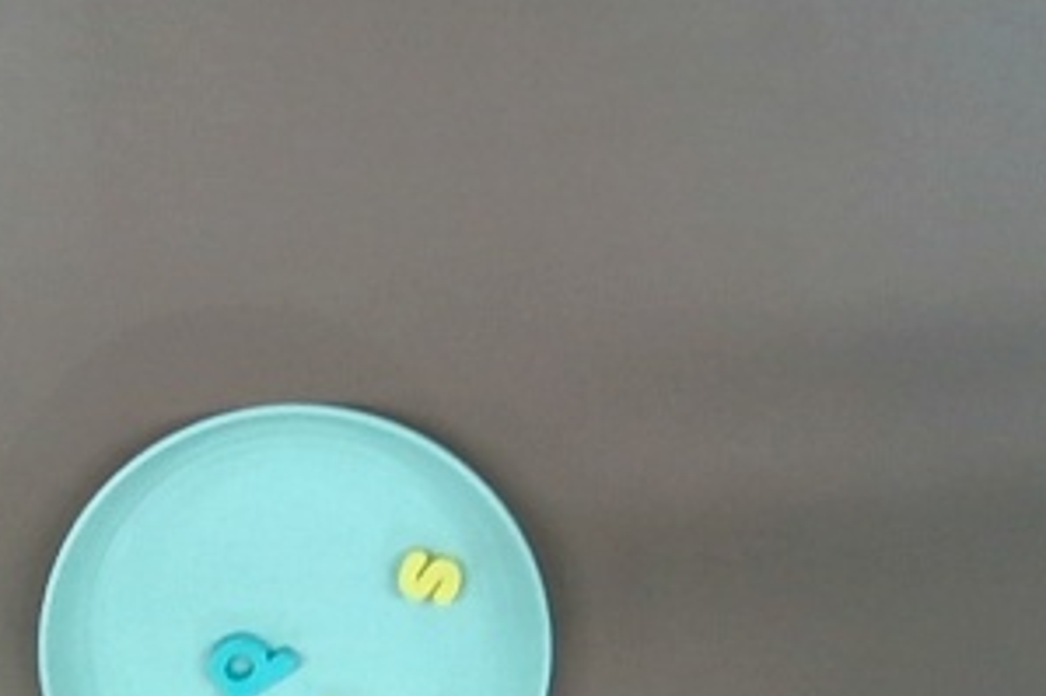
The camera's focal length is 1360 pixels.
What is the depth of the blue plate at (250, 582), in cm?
52.8
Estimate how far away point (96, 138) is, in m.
0.52
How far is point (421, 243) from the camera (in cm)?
52.7
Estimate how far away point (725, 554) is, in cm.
54.4
